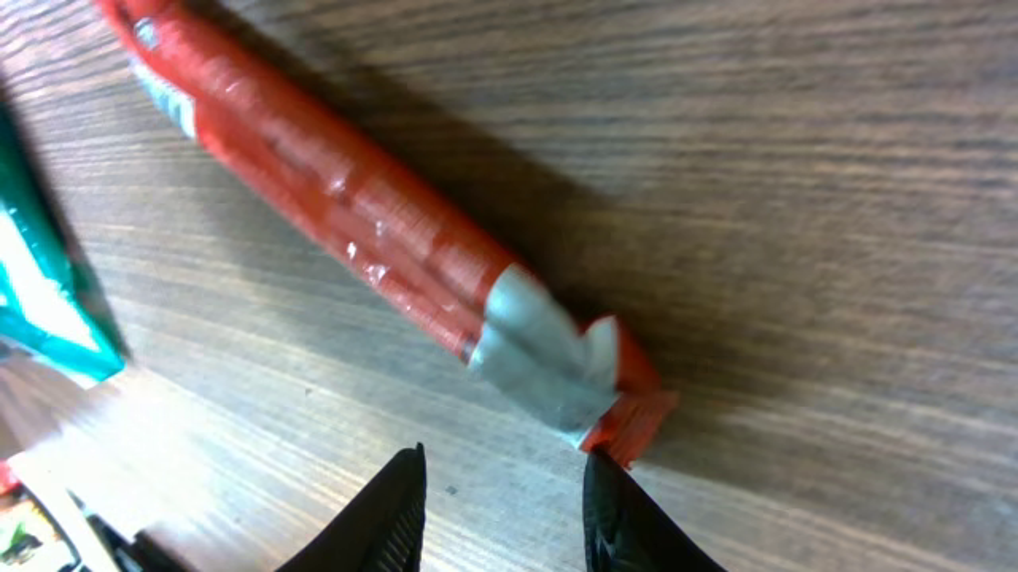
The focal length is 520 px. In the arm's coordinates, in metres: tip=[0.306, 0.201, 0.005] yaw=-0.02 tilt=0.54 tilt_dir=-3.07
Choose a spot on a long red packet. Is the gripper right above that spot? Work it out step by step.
Long red packet: at (578, 375)
Spot straight below the gripper: (544, 420)
Offset right in the image ≈ 0.011 m
Offset up in the image ≈ 0.022 m
Image right, in the arm's axes = (cos(yaw), sin(yaw)) = (cos(-0.02), sin(-0.02)) = (1.000, -0.020)
Image up, in the arm's axes = (-sin(yaw), cos(yaw)) = (0.020, 1.000)
Move = offset right × image right + offset up × image up = 0.011 × (1.000, -0.020) + 0.022 × (0.020, 1.000) = (0.011, 0.022) m
Goal = tip + move = (0.306, 0.201) + (0.011, 0.022) = (0.317, 0.223) m
Distance to move = √(0.011² + 0.022²) = 0.025 m
Lined up (within 0.02 m)? 0.025 ≥ 0.02, so no
